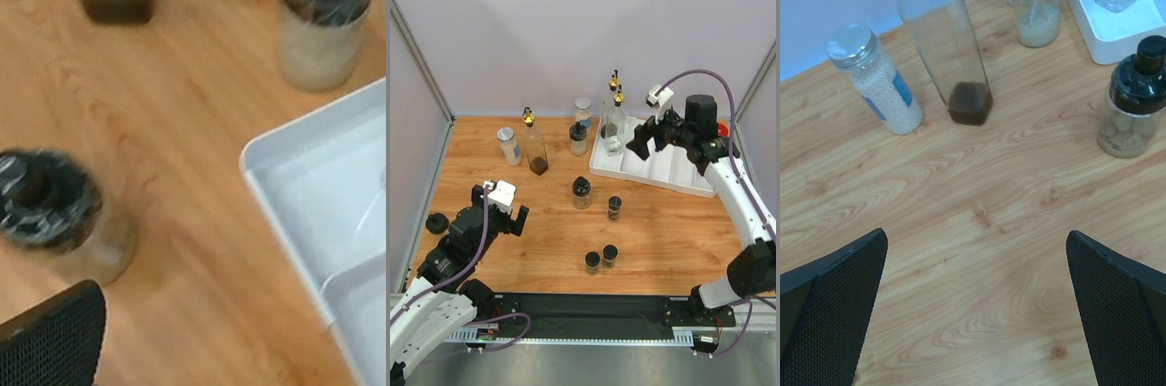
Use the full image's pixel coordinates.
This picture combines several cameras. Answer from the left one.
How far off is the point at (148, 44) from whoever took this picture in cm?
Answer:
51.1
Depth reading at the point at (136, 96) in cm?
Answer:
49.5
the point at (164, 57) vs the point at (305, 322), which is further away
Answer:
point at (164, 57)
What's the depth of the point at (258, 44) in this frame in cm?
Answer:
50.1
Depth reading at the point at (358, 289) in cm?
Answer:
41.9
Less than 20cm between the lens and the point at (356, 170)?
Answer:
no
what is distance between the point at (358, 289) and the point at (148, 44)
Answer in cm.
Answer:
25.5
